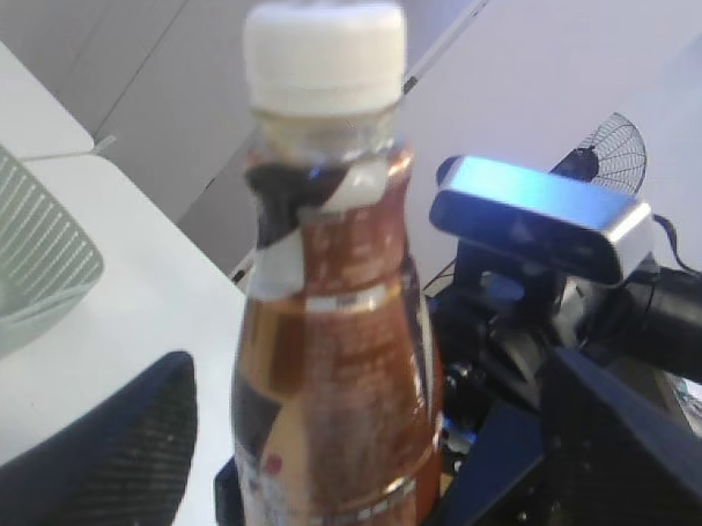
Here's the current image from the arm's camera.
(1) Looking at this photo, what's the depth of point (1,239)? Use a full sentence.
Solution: The range from the camera to point (1,239) is 51.0 cm.
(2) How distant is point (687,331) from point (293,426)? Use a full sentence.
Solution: The 3D distance between point (293,426) and point (687,331) comes to 25.0 cm.
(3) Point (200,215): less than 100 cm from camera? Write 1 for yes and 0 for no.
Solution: 0
